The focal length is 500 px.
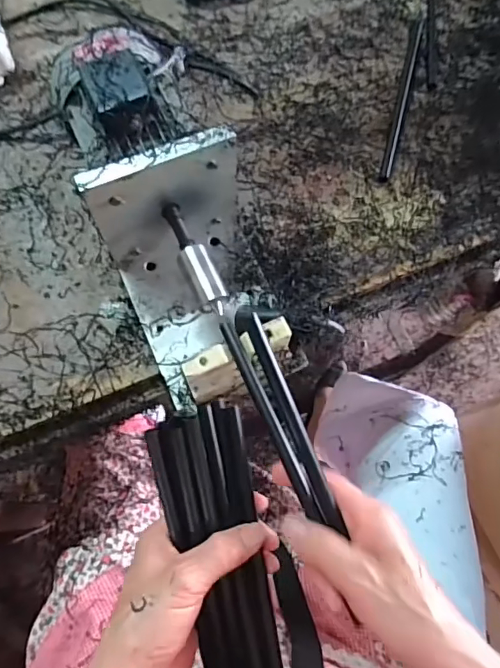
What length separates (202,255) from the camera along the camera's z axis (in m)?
0.373

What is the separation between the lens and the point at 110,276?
441mm

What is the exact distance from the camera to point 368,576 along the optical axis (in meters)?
0.274

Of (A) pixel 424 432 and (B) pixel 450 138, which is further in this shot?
(A) pixel 424 432

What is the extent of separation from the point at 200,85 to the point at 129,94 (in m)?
0.190

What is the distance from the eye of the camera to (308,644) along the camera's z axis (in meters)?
0.387

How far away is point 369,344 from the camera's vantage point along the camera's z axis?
4.059 feet

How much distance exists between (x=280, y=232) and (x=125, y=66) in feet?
0.608

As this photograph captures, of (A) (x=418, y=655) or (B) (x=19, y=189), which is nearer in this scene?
(A) (x=418, y=655)

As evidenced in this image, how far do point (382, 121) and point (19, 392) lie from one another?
1.403 ft

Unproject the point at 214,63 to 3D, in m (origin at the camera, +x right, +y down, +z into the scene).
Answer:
(-0.037, -0.281, 0.516)

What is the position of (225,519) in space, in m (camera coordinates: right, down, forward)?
(-0.016, 0.119, 0.319)

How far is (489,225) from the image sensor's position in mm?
466

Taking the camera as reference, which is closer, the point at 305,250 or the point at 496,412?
the point at 305,250

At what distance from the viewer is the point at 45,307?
0.429m

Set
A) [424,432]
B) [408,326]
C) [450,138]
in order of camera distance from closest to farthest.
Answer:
1. [450,138]
2. [424,432]
3. [408,326]

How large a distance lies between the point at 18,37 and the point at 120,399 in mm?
405

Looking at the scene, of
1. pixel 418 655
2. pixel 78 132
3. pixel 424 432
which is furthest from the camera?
pixel 424 432

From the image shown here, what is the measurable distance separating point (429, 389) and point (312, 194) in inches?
34.56

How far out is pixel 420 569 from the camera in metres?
0.279

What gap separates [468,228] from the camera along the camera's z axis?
464mm

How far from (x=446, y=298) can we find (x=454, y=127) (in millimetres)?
354

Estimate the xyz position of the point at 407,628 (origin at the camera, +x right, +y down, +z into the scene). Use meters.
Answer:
(0.086, 0.160, 0.269)
